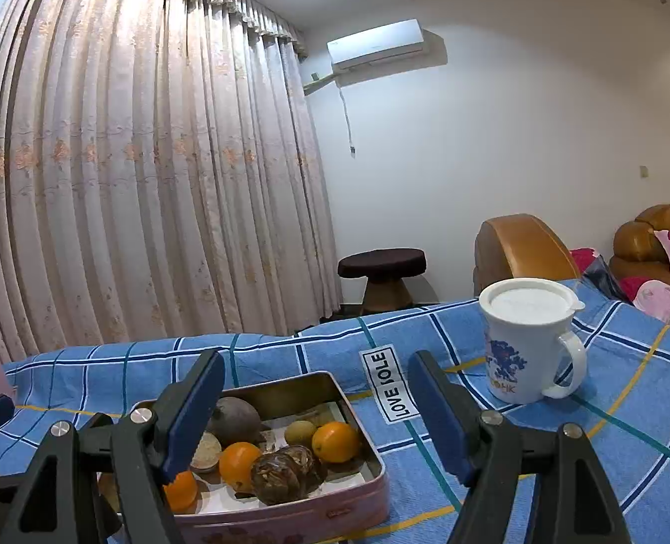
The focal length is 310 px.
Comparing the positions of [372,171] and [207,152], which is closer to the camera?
[207,152]

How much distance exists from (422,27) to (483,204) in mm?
1587

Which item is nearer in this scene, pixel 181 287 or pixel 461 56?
pixel 181 287

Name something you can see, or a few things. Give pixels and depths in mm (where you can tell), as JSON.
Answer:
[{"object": "brown wrinkled fruit", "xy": [275, 478], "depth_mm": 163}, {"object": "stem", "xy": [216, 411]}, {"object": "pink metal tin", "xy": [361, 508], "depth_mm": 138}, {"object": "white lidded mug", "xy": [528, 339], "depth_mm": 206}]

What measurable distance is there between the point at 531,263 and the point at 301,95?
213.6cm

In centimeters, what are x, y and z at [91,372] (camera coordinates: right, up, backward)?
(-32.7, -13.7, -30.0)

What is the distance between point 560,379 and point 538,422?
0.06 m

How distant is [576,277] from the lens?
2.701ft

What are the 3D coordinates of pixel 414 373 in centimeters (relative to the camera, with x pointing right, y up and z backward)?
(3.1, -3.8, -11.0)

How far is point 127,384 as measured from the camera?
0.29 meters

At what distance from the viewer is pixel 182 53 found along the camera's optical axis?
117.2 centimetres

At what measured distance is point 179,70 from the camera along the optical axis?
115.0 cm

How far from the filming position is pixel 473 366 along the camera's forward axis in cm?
29.9

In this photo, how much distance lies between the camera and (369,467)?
0.20 meters

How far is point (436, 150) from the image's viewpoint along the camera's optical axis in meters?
2.15

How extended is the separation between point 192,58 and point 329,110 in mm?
1365

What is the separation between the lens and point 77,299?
0.79m

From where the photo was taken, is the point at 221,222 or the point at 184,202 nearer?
the point at 184,202
